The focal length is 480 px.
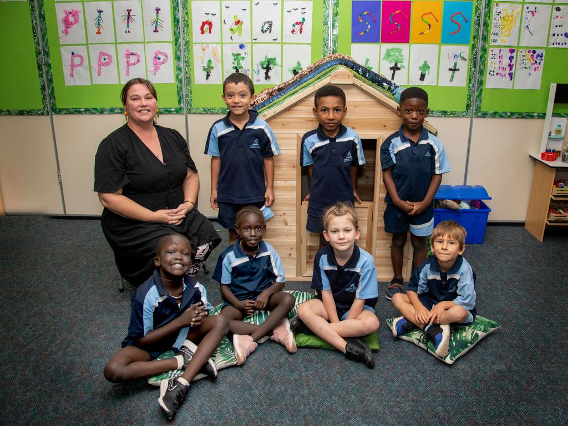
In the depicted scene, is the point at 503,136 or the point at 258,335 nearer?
the point at 258,335

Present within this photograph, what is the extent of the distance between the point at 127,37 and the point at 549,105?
3699 mm

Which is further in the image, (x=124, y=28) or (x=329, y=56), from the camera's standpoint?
(x=124, y=28)

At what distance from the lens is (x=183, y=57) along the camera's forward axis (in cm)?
424

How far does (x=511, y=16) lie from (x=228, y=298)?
334cm

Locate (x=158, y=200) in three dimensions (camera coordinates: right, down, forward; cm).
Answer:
(-77, -8, 300)

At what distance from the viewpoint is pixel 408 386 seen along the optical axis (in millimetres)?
2348

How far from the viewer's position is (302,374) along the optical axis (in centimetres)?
245

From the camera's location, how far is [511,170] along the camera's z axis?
14.5ft

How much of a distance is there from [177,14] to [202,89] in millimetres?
643

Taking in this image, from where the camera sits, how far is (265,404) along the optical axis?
7.34ft

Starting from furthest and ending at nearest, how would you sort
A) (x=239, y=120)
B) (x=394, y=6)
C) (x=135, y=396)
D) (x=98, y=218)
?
(x=98, y=218) > (x=394, y=6) > (x=239, y=120) > (x=135, y=396)

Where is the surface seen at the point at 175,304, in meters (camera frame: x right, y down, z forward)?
(-0.54, 0.46, 2.43)

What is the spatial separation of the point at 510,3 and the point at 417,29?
80 cm

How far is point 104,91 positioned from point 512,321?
149 inches

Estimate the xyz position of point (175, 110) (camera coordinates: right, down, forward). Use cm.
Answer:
(-99, -93, 440)

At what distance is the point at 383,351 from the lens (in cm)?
263

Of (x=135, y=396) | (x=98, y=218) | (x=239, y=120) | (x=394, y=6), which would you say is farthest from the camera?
(x=98, y=218)

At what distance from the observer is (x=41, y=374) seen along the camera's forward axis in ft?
8.08

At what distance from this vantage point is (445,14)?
159 inches

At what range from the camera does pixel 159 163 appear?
2971 millimetres

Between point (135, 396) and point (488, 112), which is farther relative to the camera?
point (488, 112)

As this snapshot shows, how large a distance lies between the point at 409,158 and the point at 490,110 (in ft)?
5.49
